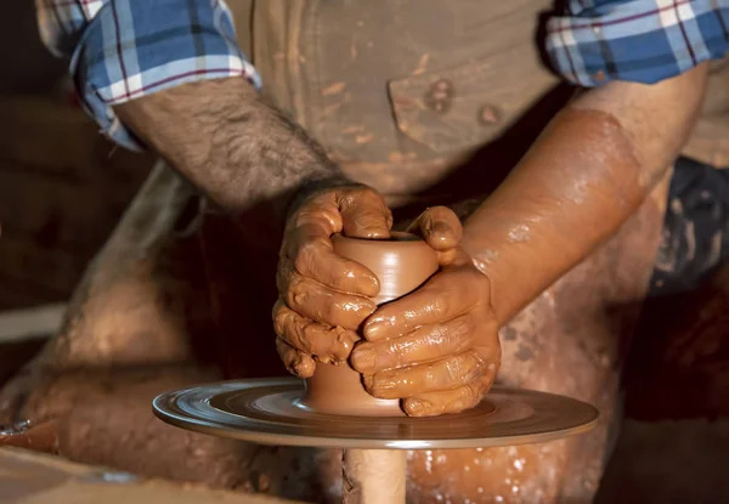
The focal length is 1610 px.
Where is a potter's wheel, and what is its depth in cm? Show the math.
Position in the image: (369, 432)
Opposite edges: (154, 411), (592, 425)
Size in pixels = sqrt((592 - 154)^2 + (425 - 411)^2) = 438 px
Physical size ≈ 37.6 cm
Depth = focal length * physical size / size in pixels = 1610 * 37.6 / 438 = 138.2 cm
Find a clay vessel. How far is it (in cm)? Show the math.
Position in the image: (396, 283)
Opposite edges: (338, 412), (401, 234)
Size in pixels = sqrt((401 - 338)^2 + (412 - 234)^2) = 189 px
Physical size ≈ 16.5 cm
Depth = focal length * physical size / size in pixels = 1610 * 16.5 / 189 = 140.6 cm
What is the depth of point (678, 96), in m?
1.807
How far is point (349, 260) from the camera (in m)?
1.388
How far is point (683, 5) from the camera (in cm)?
174.5
